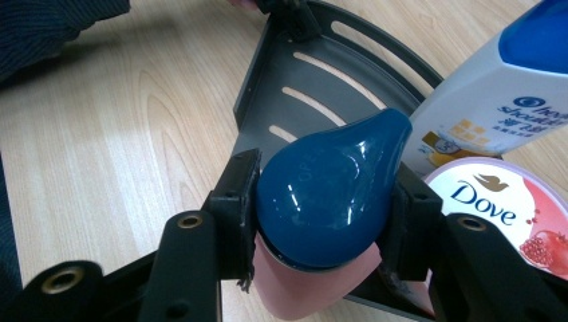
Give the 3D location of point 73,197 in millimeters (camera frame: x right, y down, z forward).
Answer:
(-165, 29, 226)

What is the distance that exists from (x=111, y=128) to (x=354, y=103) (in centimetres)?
21.1

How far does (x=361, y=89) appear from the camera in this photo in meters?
0.267

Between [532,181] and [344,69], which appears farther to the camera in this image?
[344,69]

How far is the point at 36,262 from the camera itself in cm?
20.9

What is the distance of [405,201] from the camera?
7.7cm

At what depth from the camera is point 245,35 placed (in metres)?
0.284

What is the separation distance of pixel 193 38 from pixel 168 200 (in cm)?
15.9

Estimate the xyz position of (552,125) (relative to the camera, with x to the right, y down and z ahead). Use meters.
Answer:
(0.125, -0.016, 0.134)

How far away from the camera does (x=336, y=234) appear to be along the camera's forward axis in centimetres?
7.9

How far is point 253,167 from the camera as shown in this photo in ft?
0.313

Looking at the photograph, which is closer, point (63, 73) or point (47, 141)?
point (47, 141)

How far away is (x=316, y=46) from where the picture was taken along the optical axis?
0.280m

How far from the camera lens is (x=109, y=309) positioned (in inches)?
2.38

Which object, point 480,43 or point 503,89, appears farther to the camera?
point 480,43

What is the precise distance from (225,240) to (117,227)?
18.3cm
